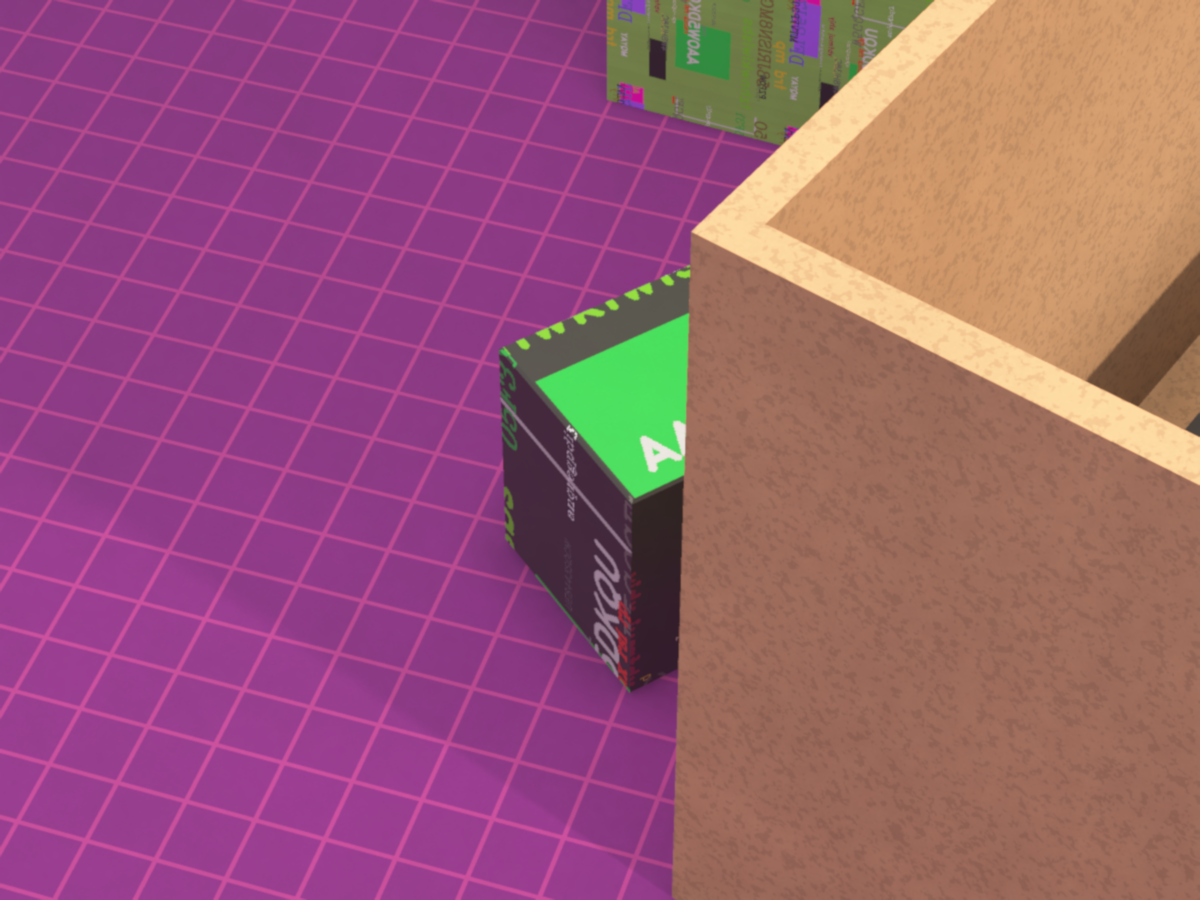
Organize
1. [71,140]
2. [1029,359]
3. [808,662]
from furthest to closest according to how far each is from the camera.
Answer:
[71,140]
[808,662]
[1029,359]

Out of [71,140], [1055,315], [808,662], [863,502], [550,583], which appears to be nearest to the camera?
[863,502]

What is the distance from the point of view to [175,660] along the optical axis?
78.2 cm

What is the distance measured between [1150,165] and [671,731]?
186 mm

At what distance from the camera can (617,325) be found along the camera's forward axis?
2.496 ft

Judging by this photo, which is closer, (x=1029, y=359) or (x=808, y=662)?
(x=1029, y=359)

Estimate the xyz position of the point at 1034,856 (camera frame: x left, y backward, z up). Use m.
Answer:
(-0.090, -0.627, -0.084)

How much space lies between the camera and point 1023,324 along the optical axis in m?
0.72

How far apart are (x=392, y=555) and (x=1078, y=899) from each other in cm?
24.6

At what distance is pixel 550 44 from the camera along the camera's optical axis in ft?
3.12

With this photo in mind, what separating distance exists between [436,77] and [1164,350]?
24.9 centimetres

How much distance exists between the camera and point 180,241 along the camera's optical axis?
0.89 m

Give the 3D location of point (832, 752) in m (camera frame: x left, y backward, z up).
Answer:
(-0.050, -0.650, -0.065)

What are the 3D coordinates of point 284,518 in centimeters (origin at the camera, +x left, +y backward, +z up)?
(8.5, -81.5, -1.9)

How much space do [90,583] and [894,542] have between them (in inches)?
11.22

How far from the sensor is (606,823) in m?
0.75

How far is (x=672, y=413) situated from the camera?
0.74 meters

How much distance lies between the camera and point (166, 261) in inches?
34.81

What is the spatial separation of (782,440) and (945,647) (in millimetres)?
54

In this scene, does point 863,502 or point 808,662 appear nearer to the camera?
point 863,502

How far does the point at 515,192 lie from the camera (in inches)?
35.61

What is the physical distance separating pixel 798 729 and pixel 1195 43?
0.21m
